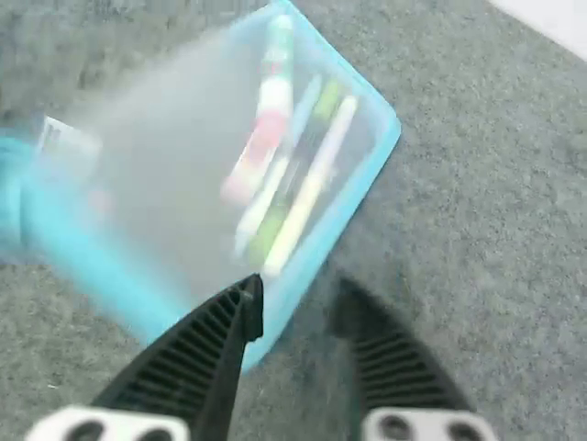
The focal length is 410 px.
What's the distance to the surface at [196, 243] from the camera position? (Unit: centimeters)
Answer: 21.8
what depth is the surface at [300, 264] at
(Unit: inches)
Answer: 9.5
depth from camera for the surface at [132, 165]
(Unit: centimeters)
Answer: 22.9
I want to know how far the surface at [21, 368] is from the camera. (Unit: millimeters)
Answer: 181
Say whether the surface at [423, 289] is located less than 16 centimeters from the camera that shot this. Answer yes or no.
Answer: no
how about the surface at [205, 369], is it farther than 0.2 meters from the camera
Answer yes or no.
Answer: no
